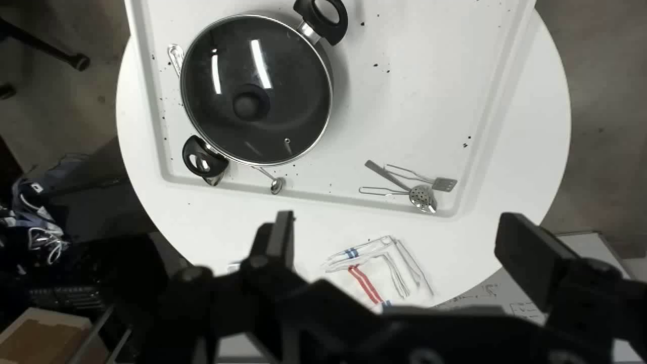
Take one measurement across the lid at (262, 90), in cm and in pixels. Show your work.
Actual size ≈ 25.3 cm
Edges: (180, 84), (331, 95)
Apparent size = sqrt((331 - 180)^2 + (95 - 84)^2) = 151 px
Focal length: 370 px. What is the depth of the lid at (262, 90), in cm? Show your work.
Depth = focal length * actual size / apparent size = 370 * 25.3 / 151 = 62.0 cm
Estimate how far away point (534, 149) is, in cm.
69.2
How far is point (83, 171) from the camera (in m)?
1.352
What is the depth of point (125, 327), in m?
1.591
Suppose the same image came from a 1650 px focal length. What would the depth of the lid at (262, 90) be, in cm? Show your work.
Depth = focal length * actual size / apparent size = 1650 * 25.3 / 151 = 276.5 cm
